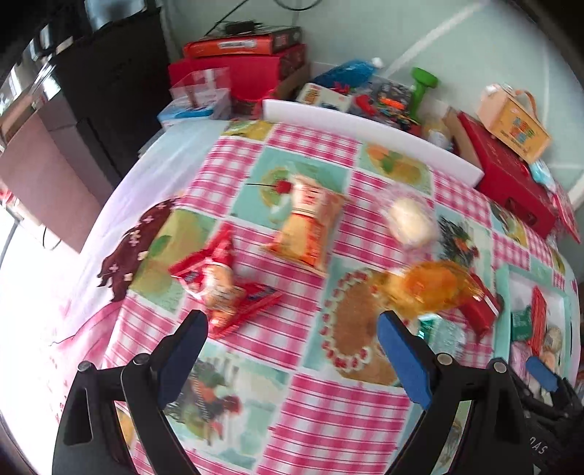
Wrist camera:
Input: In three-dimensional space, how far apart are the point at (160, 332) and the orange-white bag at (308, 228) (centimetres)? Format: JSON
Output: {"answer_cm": 18}
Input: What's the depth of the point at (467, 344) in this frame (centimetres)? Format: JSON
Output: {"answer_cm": 19}
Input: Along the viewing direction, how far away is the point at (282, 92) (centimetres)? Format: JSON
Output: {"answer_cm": 37}
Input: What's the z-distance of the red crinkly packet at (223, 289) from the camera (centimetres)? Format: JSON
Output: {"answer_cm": 16}
